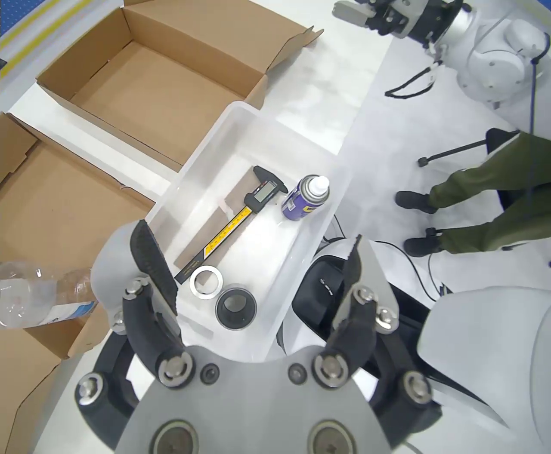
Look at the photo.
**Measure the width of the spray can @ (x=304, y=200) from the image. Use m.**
roughly 0.040 m

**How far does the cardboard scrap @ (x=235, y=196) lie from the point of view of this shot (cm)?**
35.6 cm from the camera.

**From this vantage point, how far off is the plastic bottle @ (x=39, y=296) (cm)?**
Estimated at 18.4 cm.

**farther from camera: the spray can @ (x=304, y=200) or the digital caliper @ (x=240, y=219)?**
Farther: the digital caliper

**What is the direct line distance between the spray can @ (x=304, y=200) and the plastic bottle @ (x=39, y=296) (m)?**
Roughly 0.304 m.

